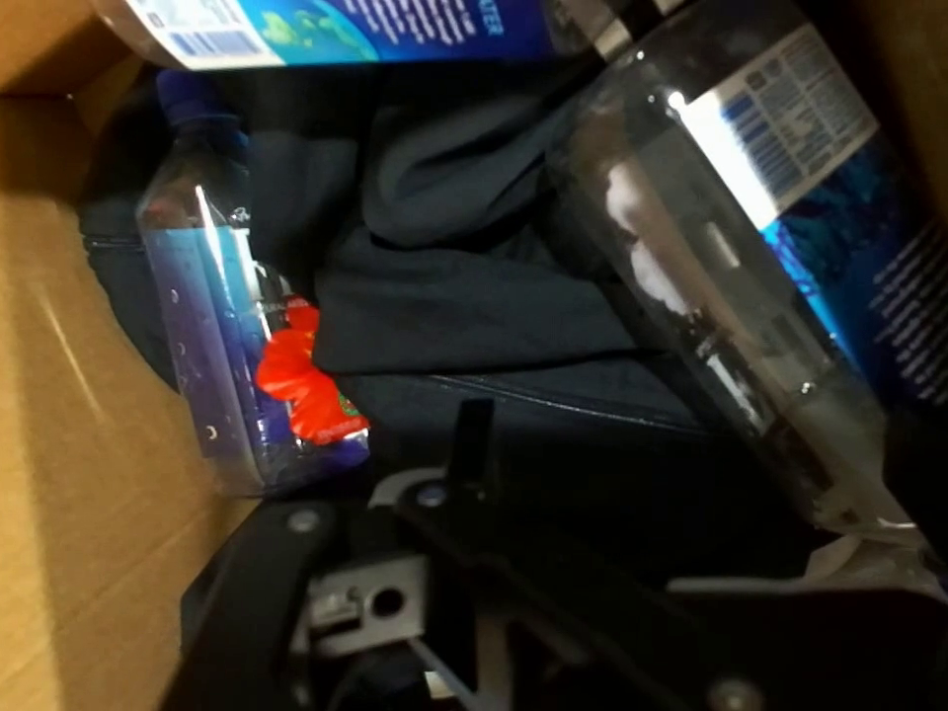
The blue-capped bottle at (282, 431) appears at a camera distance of 0.291 m.
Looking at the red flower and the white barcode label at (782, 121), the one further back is the red flower.
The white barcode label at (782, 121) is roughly 0.030 m across.
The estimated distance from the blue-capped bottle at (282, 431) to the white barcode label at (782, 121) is 0.223 m.
